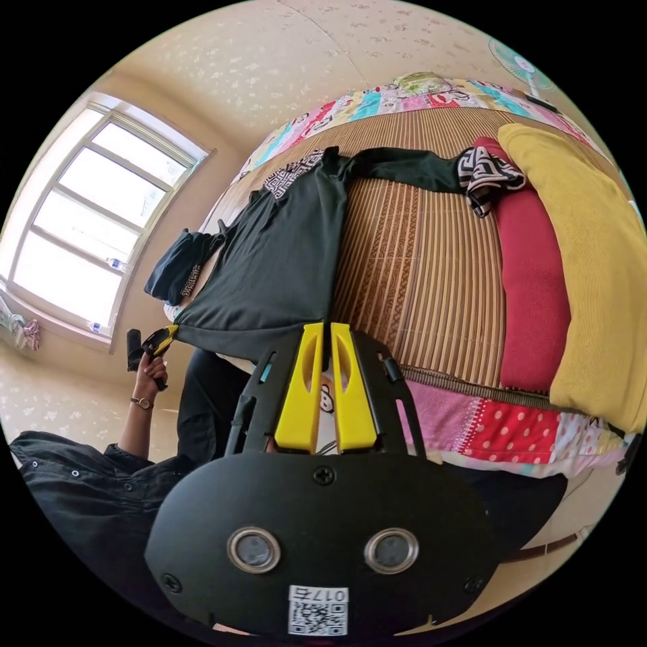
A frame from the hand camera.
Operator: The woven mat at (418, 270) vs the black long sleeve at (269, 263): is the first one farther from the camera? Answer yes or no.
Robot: No
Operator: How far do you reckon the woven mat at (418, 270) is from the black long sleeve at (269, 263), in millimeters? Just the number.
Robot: 273
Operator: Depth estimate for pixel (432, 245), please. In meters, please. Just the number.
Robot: 0.203
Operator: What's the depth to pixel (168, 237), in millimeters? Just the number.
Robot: 1061
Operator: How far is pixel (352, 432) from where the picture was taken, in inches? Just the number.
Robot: 2.4
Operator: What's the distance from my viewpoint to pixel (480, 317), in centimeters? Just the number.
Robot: 15.4
